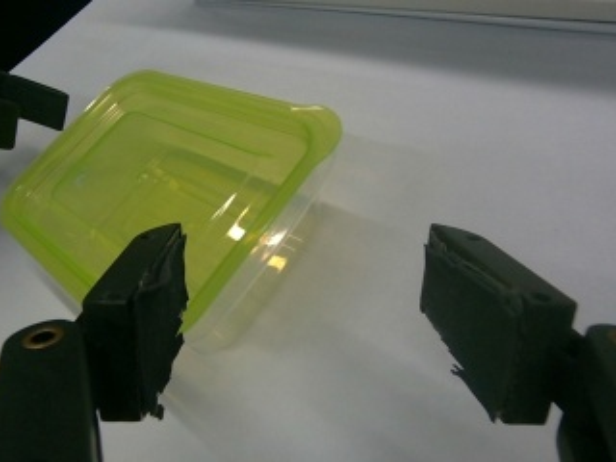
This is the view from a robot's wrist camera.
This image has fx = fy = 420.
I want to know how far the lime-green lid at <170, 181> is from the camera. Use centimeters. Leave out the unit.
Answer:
22.5
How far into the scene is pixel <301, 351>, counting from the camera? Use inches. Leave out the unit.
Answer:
6.6
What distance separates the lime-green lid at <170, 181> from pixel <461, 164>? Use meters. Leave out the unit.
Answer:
0.147
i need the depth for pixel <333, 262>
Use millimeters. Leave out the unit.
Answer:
186
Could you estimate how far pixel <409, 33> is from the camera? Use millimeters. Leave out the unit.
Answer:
253
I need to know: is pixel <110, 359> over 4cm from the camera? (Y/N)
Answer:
Y
